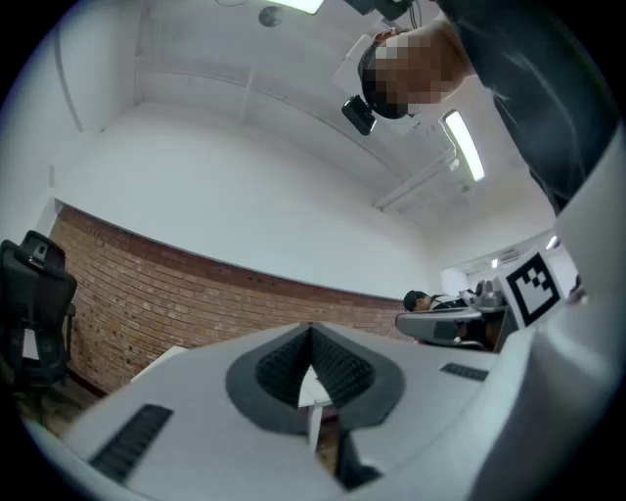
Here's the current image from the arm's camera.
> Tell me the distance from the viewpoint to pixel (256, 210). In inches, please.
46.4 in
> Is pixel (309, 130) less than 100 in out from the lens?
yep
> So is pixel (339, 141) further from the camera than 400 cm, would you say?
nope
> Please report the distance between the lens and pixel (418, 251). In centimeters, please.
238.6 cm
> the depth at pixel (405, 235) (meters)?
2.296 m
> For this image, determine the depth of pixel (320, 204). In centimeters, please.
154.1 cm
